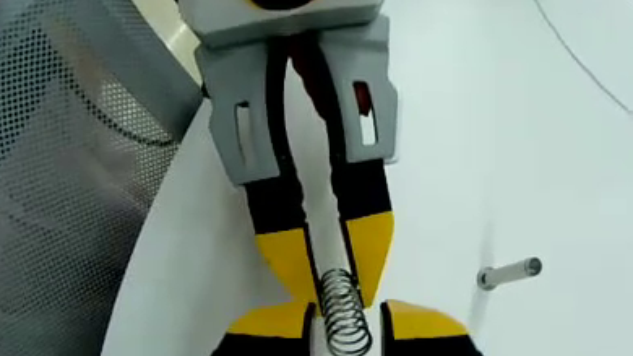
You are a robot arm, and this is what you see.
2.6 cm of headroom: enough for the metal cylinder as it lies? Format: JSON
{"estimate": false}
